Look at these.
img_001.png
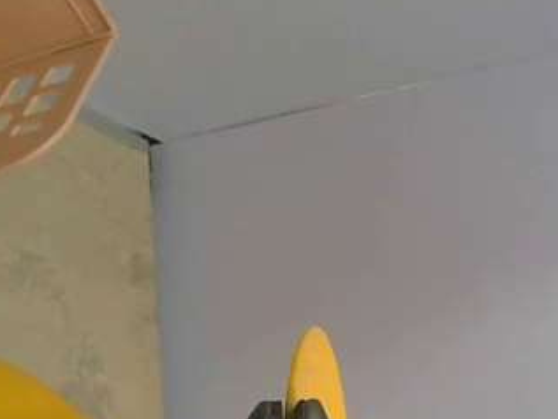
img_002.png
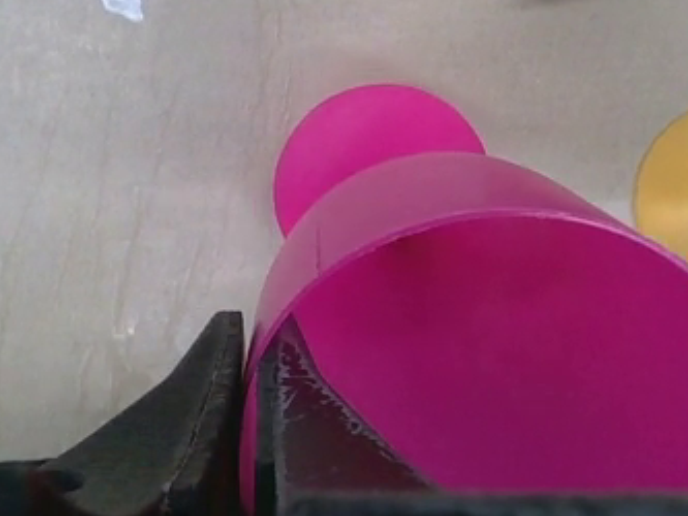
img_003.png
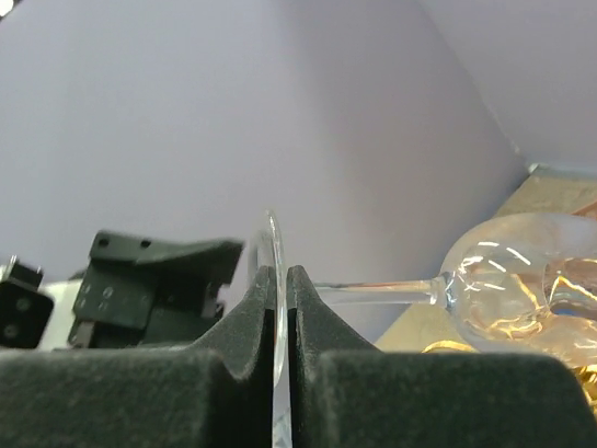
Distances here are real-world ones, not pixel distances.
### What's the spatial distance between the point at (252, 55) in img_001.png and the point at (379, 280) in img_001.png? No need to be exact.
Approximately 283 millimetres.

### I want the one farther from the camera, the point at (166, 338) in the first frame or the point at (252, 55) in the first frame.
The point at (166, 338) in the first frame.

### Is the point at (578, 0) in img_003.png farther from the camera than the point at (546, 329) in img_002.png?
Yes.

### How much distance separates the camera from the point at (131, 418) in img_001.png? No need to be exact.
Approximately 728 millimetres.

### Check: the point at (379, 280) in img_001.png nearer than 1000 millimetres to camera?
Yes.

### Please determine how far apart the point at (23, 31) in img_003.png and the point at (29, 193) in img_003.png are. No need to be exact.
Approximately 272 millimetres.

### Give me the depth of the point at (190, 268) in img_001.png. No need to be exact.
Approximately 877 millimetres.

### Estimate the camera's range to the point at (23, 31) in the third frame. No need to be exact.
Approximately 698 millimetres.

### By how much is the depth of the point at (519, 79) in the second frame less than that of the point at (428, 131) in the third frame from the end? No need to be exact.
491 millimetres.

